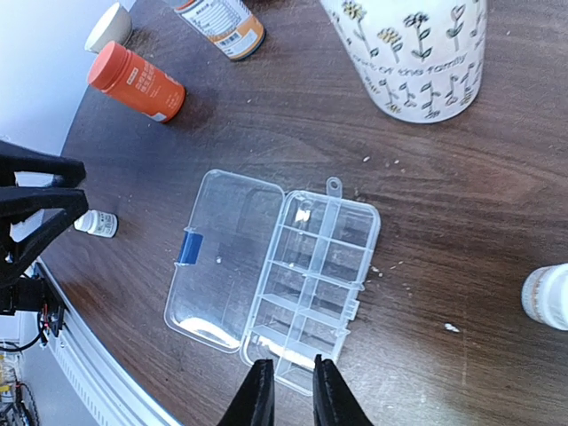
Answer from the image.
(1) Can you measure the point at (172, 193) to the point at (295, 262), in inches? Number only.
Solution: 6.2
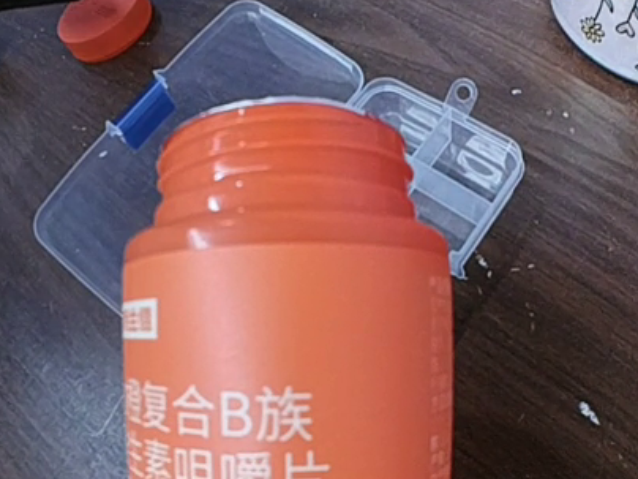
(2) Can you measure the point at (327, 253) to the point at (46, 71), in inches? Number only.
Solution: 11.0
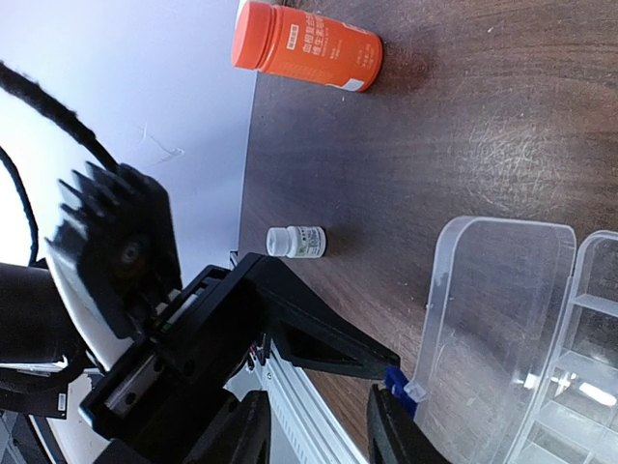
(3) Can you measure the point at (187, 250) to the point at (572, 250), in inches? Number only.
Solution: 26.5
